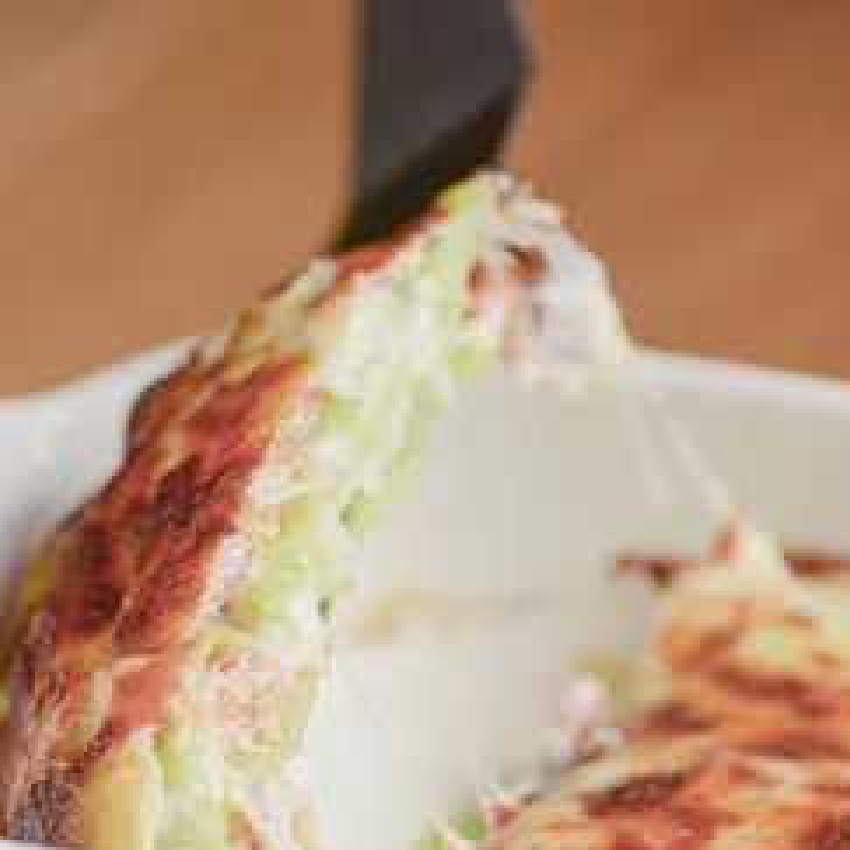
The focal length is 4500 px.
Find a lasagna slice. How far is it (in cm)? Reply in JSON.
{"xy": [257, 540], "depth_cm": 54.6}
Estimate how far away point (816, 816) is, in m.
0.551
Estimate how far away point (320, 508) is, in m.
0.550
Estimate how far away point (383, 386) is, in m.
0.565
